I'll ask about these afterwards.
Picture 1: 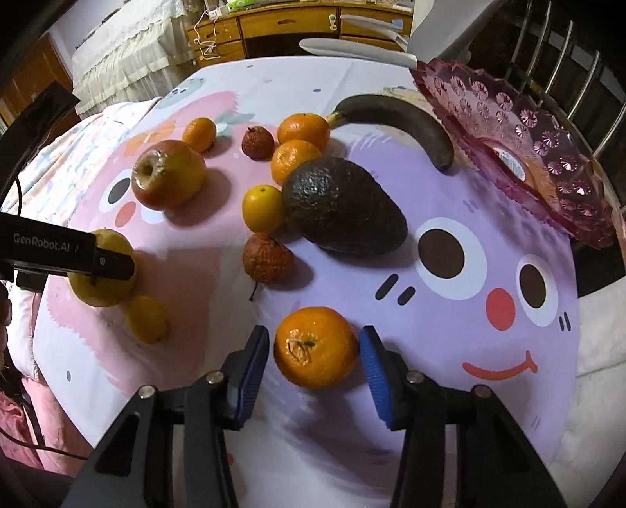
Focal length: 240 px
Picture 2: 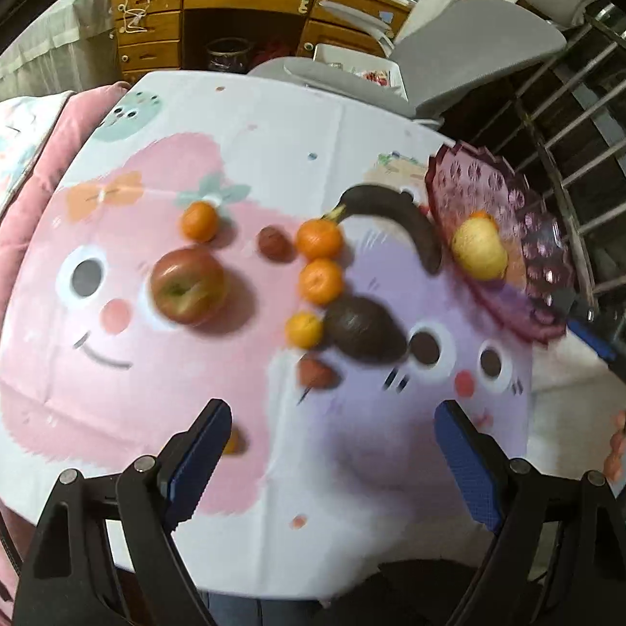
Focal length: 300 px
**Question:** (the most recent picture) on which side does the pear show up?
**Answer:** right

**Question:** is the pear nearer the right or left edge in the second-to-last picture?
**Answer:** left

